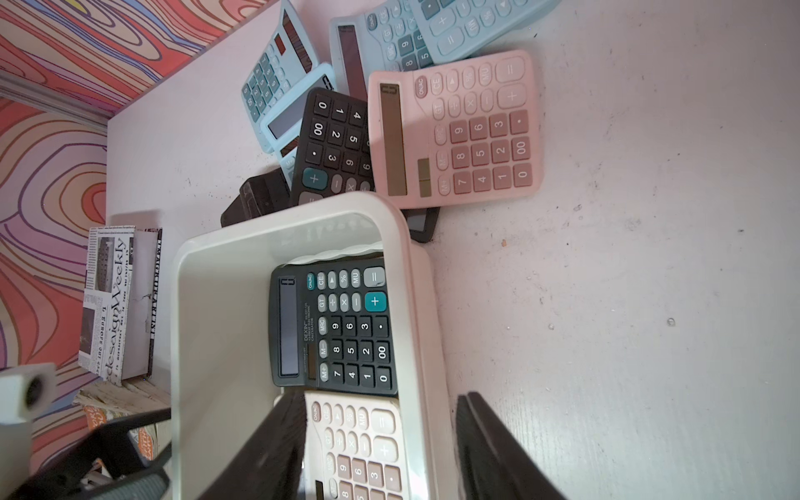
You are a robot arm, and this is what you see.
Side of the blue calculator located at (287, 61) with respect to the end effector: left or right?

Left, I think.

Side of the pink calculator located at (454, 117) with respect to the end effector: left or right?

Right, I think.

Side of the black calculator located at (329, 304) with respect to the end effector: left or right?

Left, I think.

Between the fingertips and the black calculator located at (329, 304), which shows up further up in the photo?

In the photo, the black calculator located at (329, 304) appears further up.

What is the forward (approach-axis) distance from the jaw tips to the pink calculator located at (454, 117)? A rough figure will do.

22 centimeters.

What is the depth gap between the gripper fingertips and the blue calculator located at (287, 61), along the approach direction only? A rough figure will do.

About 36 centimeters.

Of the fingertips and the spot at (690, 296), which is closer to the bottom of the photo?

The fingertips are nearer the bottom of the photo than the spot at (690, 296).

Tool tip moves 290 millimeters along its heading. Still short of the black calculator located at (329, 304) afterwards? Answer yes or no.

No.

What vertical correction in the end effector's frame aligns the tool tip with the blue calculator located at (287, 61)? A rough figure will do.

The TCP, moving up or down in the gripper's own frame to center on the blue calculator located at (287, 61), needs to go 13 centimeters up.

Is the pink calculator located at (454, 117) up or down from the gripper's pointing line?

To aim directly at the pink calculator located at (454, 117), the end effector must shift, in its own frame, up.

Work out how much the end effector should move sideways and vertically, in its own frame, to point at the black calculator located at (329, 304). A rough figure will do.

You'd move 6 centimeters to the left and 9 centimeters down.

